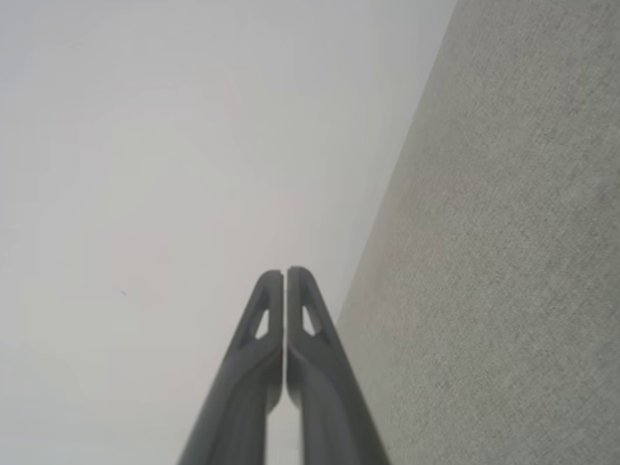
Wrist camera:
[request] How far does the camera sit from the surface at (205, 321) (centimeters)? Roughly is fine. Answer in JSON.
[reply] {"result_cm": 71}
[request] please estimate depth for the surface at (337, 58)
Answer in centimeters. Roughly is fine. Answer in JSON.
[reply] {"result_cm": 54}
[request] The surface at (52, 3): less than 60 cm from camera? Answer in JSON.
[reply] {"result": true}
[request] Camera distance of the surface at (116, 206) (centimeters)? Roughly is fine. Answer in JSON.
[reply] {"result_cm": 57}
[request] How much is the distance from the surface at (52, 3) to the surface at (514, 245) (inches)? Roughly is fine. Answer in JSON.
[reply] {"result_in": 20}
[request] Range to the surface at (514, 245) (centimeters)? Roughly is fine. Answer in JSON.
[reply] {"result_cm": 22}
